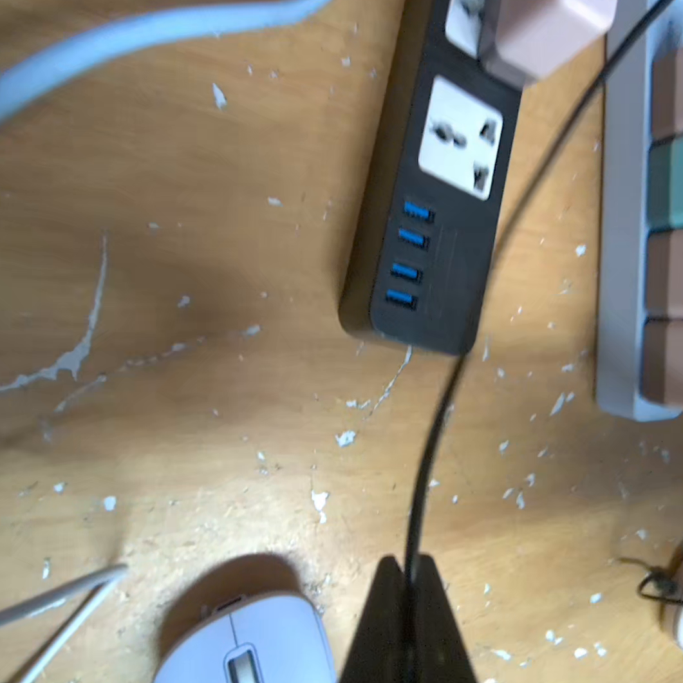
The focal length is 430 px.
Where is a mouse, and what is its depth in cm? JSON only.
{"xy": [255, 661], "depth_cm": 14.9}
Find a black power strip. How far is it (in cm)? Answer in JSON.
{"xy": [427, 224], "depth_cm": 16.3}
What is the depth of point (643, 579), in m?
0.28
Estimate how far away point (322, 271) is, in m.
0.18
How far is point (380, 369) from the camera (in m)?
0.19
